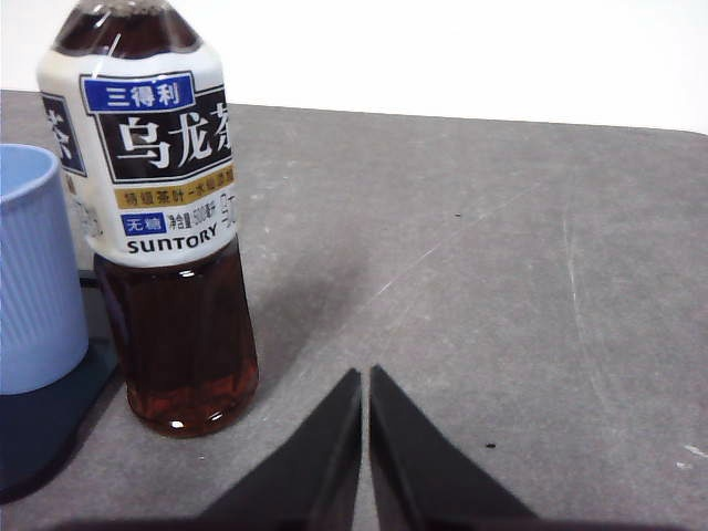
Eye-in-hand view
Please estimate how far pixel [611, 459] lies from pixel [658, 280].
A) 7.3 inches
B) 4.7 inches
-> A)
Along the viewing direction, how far away is pixel [611, 459]?
A) 15.4 inches
B) 9.6 inches
-> B)
I need the actual distance from pixel [575, 399] to pixel [20, 388], not the on-screen one.
A) 36.0 inches
B) 11.5 inches
C) 20.3 inches
D) 6.5 inches
-> B)
In terms of depth, which comes first from the camera: pixel [248, 54] or pixel [575, 399]?
A) pixel [248, 54]
B) pixel [575, 399]
-> B)
Camera distance of pixel [74, 294]?
A) 16.7 inches
B) 10.2 inches
-> B)
